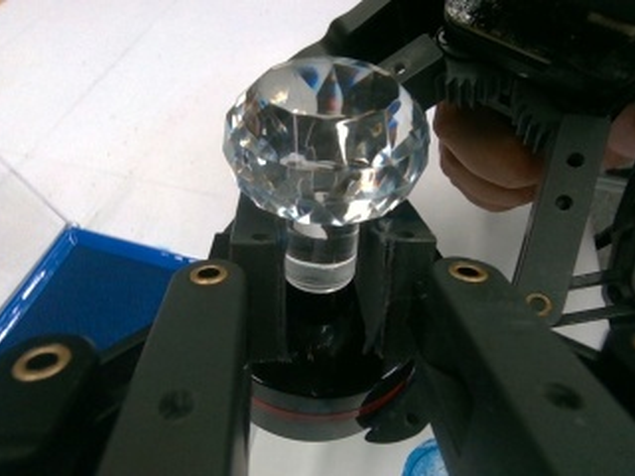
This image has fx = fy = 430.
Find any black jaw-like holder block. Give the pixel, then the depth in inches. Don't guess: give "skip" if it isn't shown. column 389, row 268, 3.5 inches
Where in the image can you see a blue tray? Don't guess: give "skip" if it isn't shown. column 86, row 288
